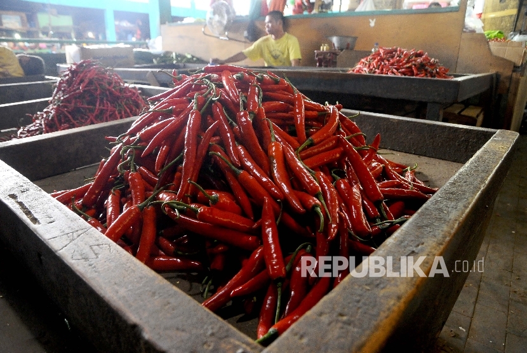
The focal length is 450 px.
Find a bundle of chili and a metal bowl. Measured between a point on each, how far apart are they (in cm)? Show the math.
Bundle of chili: at (86, 100), depth ≈ 184.8 cm
Metal bowl: at (343, 42), depth ≈ 305.6 cm
Gap across the image ≈ 140.5 cm
Depth gap = 305.6 - 184.8 = 120.8 cm
Straight-line distance = sqrt(gap across the image^2 + depth gap^2) = sqrt(140.5^2 + 120.8^2) = 185.3 cm
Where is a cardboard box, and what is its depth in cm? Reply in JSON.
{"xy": [101, 54], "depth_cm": 308.6}
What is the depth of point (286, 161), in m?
1.137
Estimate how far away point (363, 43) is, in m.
3.169
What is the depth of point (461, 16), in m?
2.706
